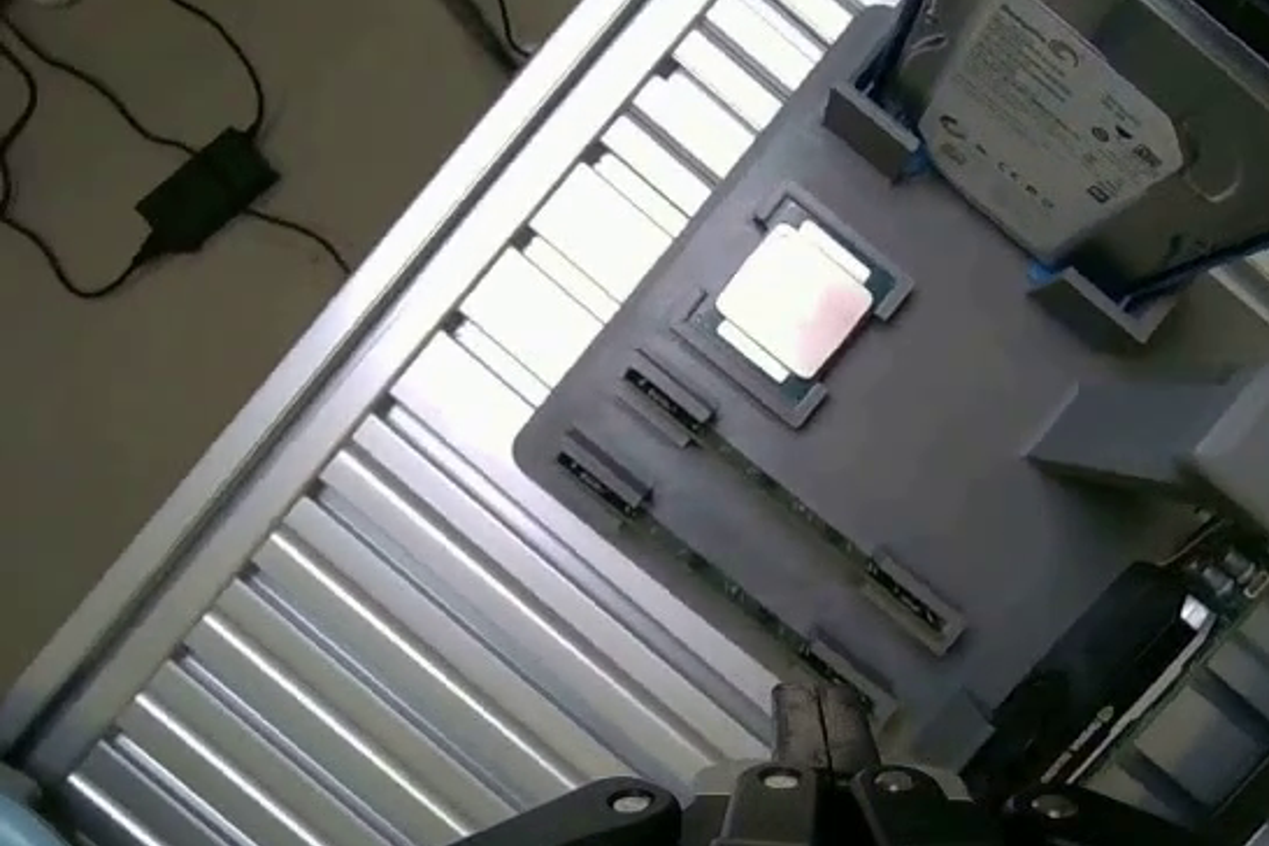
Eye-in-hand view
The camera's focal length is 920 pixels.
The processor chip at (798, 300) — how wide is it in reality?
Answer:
It measures about 43 millimetres.
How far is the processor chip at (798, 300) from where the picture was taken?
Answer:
I'd say 306 millimetres.
